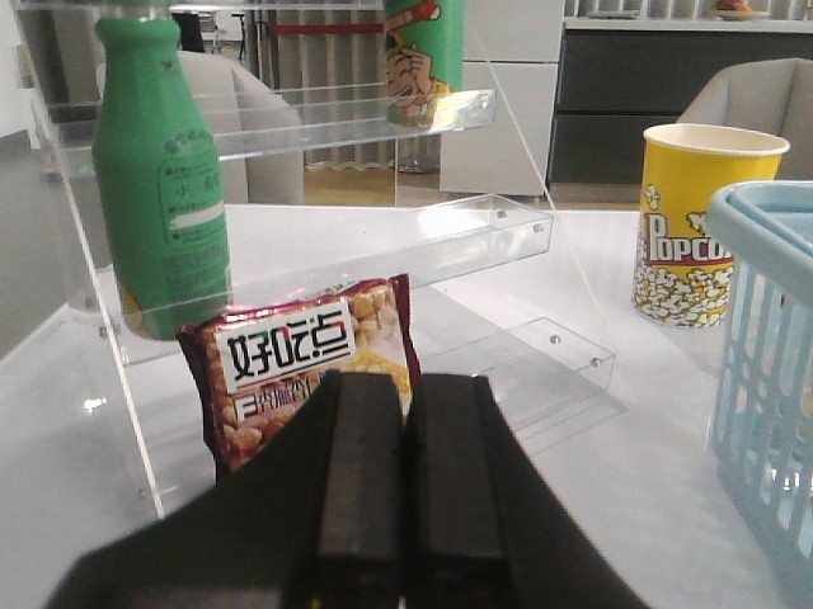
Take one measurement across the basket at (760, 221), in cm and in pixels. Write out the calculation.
Physical size ≈ 21.3 cm
Opposite edges: (759, 182), (759, 543)
Size in pixels = 543 − 182 = 361 px
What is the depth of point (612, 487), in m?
0.407
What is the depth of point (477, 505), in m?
0.077
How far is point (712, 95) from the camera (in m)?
1.640
